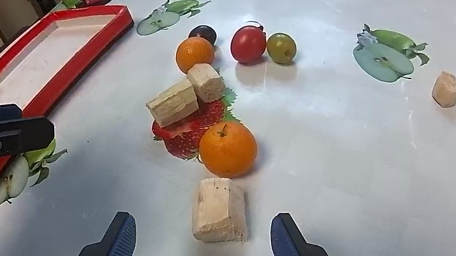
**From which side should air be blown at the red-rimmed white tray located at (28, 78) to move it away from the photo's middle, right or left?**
Right

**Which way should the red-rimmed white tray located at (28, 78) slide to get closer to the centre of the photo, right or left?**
Right

